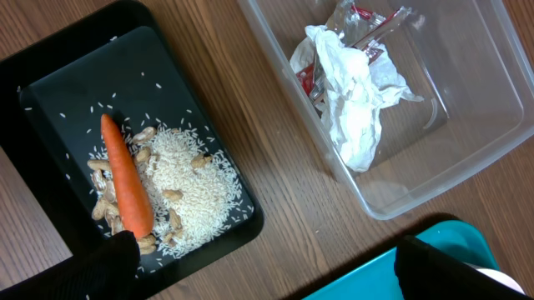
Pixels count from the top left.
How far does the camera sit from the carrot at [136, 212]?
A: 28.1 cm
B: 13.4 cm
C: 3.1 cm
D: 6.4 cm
A
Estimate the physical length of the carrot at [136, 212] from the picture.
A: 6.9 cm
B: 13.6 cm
B
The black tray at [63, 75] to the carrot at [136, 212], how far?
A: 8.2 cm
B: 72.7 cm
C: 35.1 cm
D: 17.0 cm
D
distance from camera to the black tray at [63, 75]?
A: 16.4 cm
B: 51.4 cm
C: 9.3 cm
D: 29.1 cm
D
